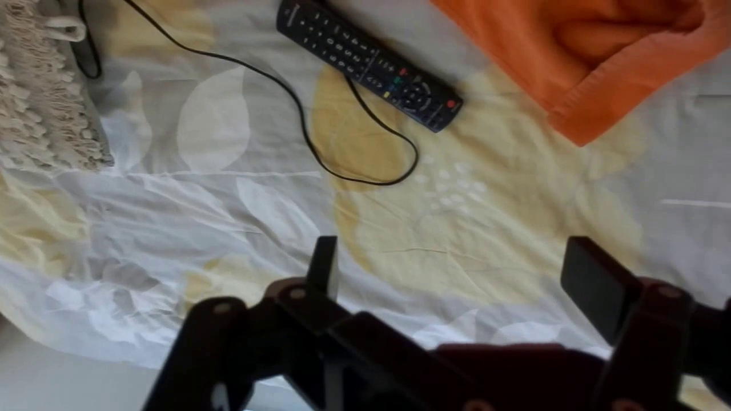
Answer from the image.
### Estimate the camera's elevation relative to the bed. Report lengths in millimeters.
approximately 430 mm

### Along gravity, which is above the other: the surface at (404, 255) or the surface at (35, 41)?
the surface at (35, 41)

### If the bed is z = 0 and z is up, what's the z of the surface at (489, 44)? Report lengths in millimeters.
approximately 18 mm

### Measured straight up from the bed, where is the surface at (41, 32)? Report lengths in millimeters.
approximately 82 mm

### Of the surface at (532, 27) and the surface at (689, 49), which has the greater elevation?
the surface at (689, 49)

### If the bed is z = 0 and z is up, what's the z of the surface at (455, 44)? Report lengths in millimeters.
approximately 0 mm

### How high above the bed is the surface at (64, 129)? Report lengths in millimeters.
approximately 81 mm

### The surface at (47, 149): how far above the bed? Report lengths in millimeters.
approximately 98 mm

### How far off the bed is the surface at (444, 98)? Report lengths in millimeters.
approximately 15 mm

